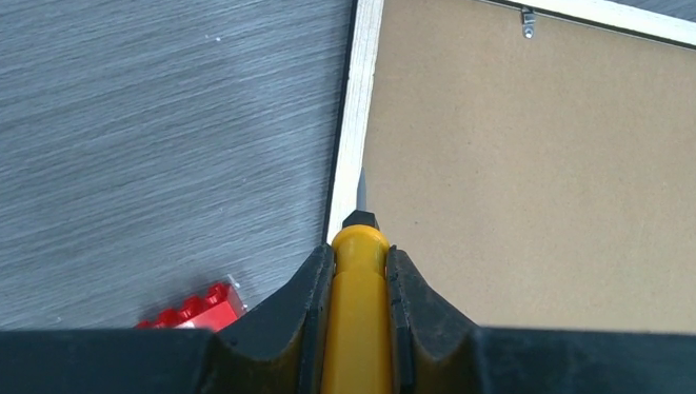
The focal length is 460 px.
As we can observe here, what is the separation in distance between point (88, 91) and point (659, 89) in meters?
0.37

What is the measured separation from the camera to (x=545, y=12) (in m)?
0.29

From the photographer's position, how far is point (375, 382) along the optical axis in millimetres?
91

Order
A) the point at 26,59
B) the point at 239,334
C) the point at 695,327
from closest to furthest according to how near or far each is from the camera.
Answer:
1. the point at 239,334
2. the point at 26,59
3. the point at 695,327

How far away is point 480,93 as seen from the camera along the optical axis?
0.951 ft

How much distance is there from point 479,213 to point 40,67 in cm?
27.2

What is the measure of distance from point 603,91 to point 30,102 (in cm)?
35.4

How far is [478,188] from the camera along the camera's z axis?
297mm

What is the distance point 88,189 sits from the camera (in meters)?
0.26

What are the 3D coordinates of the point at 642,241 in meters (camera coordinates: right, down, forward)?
(0.216, 0.033, 0.323)

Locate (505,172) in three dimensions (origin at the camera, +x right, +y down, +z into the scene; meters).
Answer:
(0.105, -0.016, 0.299)

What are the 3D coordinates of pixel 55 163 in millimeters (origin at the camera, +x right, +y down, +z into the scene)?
(-164, -19, 260)

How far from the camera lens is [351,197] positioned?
28.4cm

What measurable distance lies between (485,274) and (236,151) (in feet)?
0.60

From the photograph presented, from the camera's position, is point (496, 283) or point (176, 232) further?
point (496, 283)

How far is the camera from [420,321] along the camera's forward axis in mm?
83

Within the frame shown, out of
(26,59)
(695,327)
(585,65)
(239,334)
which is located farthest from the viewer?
(695,327)

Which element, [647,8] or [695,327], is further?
[695,327]

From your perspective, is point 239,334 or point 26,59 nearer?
point 239,334

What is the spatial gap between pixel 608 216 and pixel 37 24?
37.4cm

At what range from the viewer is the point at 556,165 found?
0.30 m

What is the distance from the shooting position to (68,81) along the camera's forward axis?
25.6cm

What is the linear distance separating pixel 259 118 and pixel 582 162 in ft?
0.72
